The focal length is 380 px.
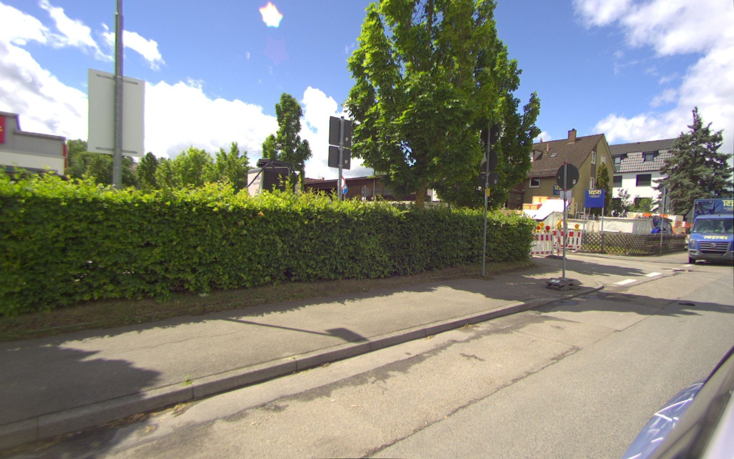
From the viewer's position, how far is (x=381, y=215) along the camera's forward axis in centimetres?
822

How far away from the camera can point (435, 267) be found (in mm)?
9719

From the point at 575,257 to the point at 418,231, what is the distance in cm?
1087

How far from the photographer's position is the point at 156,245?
5.53 m

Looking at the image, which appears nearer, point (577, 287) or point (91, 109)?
point (91, 109)

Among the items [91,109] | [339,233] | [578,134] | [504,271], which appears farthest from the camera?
[578,134]

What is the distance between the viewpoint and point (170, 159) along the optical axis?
4828 cm

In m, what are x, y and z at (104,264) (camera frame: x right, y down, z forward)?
(-3.54, 0.53, 5.22)

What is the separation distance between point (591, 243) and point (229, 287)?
19430 millimetres

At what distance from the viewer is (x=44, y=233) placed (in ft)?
15.3

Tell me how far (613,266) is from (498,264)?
5.88 meters

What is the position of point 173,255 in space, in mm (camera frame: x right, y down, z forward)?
(-2802, 439, 5647)

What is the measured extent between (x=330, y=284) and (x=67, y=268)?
4.04m

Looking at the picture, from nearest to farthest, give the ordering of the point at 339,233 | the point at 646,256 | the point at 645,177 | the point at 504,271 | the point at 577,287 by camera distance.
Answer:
1. the point at 339,233
2. the point at 577,287
3. the point at 504,271
4. the point at 646,256
5. the point at 645,177

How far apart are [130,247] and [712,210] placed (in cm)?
2453

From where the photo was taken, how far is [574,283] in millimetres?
8949

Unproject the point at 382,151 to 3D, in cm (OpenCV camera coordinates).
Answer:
(49, -172, 918)

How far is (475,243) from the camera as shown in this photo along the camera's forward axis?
1086 centimetres

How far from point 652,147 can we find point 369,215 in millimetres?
53638

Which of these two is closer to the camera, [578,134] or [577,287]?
[577,287]

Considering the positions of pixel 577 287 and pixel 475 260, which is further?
pixel 475 260

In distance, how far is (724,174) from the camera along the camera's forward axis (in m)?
33.5

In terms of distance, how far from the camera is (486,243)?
1120 cm
